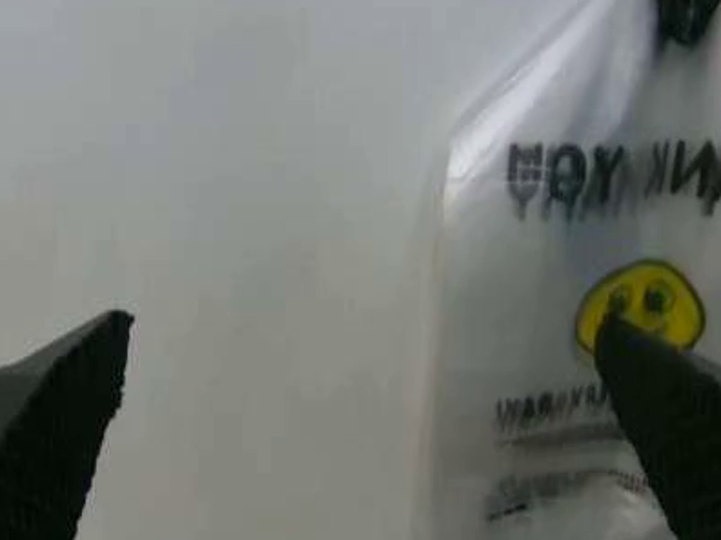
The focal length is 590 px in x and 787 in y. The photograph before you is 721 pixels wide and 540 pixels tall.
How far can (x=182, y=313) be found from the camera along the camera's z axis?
446 millimetres

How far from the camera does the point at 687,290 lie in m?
0.47

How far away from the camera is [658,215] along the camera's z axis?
0.47 meters

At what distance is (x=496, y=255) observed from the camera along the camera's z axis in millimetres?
434

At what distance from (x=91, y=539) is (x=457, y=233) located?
354 millimetres

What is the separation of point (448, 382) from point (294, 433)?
0.13 meters

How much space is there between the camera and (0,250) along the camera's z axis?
420 millimetres

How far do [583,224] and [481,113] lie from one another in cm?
9.5

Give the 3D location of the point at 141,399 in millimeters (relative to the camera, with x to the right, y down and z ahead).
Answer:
(-175, 77, 454)

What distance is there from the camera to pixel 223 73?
0.42 meters

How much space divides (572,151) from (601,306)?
0.10m

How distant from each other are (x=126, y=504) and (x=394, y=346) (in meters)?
0.24

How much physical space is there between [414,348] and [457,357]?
43 mm

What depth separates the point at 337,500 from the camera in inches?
19.41

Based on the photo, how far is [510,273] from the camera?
438mm

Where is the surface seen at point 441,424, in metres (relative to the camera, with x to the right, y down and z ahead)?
(0.061, 0.089, 0.450)

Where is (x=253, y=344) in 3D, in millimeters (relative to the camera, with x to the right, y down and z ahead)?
(-84, 44, 457)

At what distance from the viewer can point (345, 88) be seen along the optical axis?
429mm
